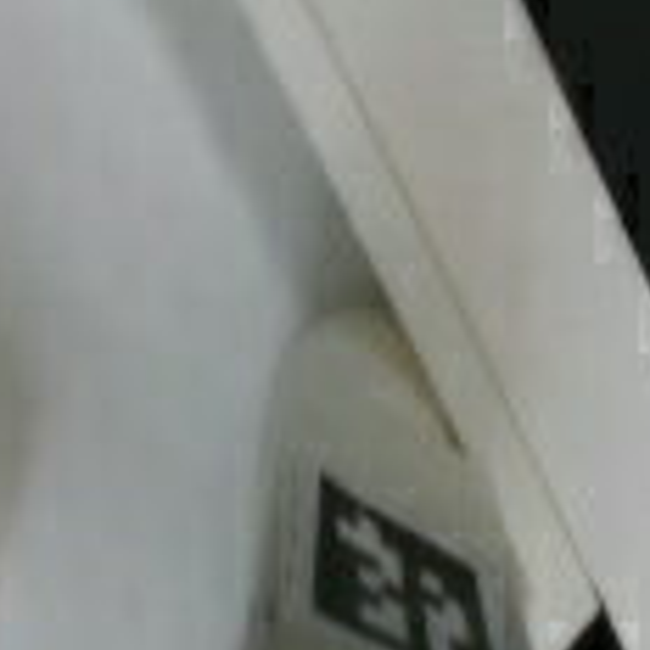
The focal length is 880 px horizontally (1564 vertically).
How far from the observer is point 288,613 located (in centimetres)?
8.0

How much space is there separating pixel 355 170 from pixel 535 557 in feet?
0.135

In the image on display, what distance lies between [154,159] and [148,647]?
0.050m

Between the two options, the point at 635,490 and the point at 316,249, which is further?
the point at 316,249

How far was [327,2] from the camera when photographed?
0.116 meters

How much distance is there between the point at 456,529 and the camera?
0.109m

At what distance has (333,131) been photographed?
0.391 feet

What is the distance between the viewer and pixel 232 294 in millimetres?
150

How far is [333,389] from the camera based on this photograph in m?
0.123

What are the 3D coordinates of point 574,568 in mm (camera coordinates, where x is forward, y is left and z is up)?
(127, -36, -20)

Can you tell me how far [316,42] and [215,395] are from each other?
0.048 m

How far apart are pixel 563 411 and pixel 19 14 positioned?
0.091 metres

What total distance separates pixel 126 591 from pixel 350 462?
0.065m

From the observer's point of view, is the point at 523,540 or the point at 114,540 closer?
the point at 523,540

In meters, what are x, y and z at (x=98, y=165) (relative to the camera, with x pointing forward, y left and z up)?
(0.147, 0.037, 0.015)

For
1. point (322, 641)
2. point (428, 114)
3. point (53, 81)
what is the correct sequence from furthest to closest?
point (53, 81) → point (428, 114) → point (322, 641)

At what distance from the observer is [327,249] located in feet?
0.486

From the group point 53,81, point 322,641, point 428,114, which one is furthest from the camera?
point 53,81

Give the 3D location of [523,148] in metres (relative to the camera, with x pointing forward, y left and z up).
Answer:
(0.118, -0.026, 0.013)

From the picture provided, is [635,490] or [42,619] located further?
[42,619]

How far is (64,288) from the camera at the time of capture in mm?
150

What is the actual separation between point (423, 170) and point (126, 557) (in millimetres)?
71

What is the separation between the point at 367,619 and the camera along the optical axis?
0.281 feet
